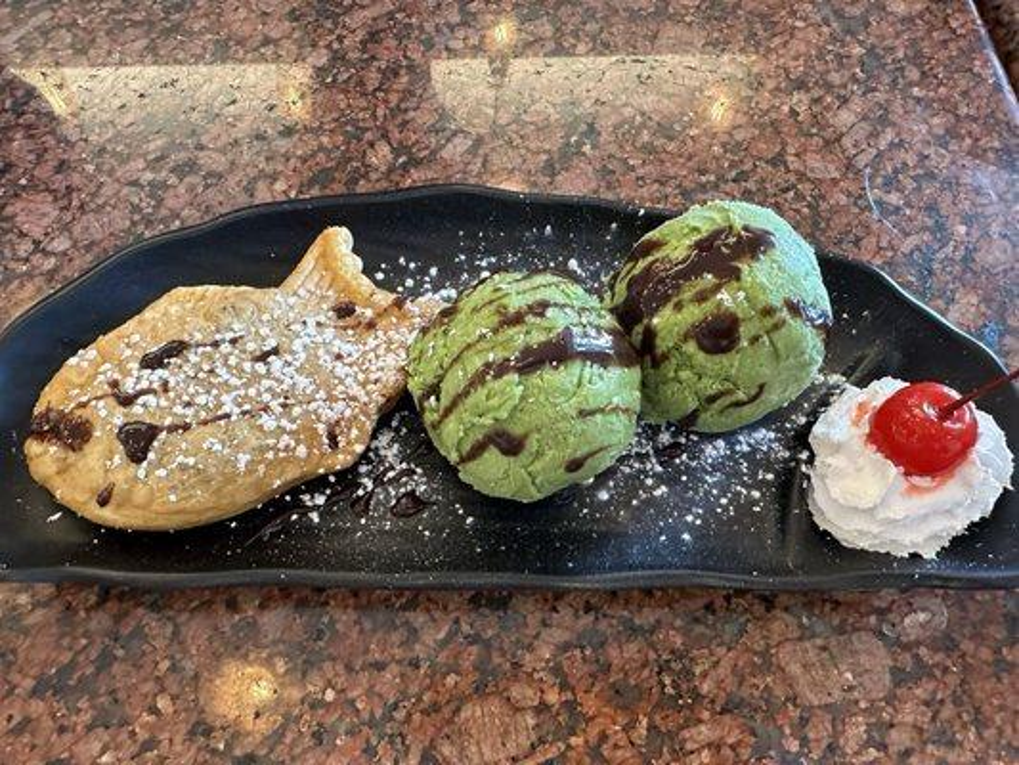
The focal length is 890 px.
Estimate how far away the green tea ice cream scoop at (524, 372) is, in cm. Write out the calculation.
Edges: (406, 387), (641, 387)
Physical size ~ 6.5 cm
Size in the image = 641 - 406 = 235 px
Distance from the camera = focal length * physical size / size in the image = 890 * 6.5 / 235 = 24.6 cm
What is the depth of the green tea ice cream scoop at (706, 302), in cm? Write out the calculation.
Edges: (719, 200), (719, 433)
Physical size ~ 6.7 cm
Size in the image = 433 - 200 = 233 px
Distance from the camera = focal length * physical size / size in the image = 890 * 6.7 / 233 = 25.6 cm
